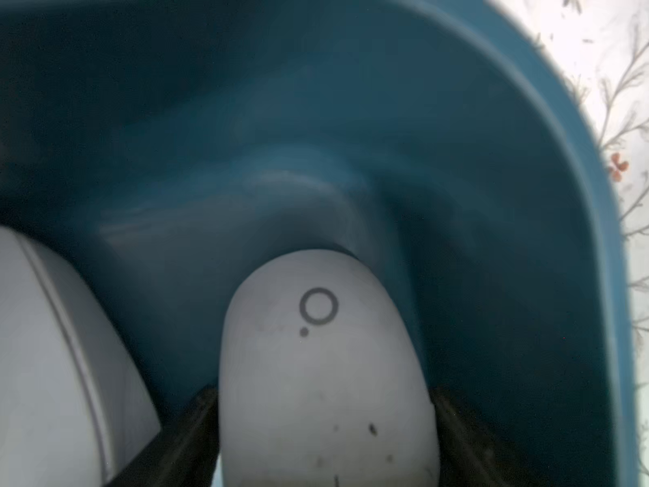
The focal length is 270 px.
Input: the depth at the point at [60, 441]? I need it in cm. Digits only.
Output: 6.2
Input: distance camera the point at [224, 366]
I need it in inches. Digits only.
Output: 3.0
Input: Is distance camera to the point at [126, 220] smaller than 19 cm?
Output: Yep
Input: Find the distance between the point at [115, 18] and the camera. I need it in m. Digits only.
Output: 0.037
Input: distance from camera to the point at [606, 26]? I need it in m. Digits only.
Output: 0.112
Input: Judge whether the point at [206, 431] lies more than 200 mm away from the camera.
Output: Nope
